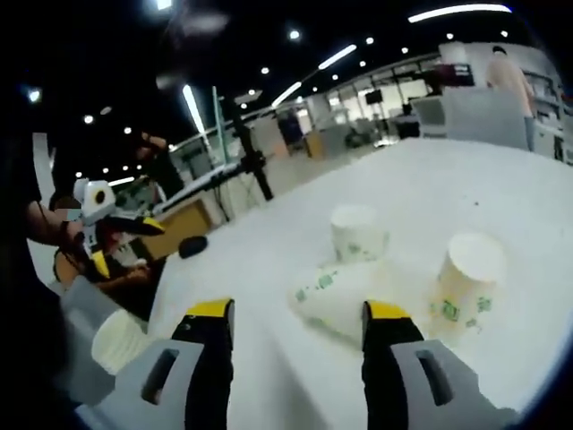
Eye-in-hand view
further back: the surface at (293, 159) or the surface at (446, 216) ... The surface at (293, 159).
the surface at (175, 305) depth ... 265 millimeters.
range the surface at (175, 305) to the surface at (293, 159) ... 5445 millimeters.
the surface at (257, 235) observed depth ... 411 millimeters.
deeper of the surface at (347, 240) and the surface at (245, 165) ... The surface at (245, 165).
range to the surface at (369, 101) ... 3600 millimeters.
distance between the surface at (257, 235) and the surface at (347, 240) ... 278 millimeters.
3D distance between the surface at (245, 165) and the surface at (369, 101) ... 4322 millimeters.
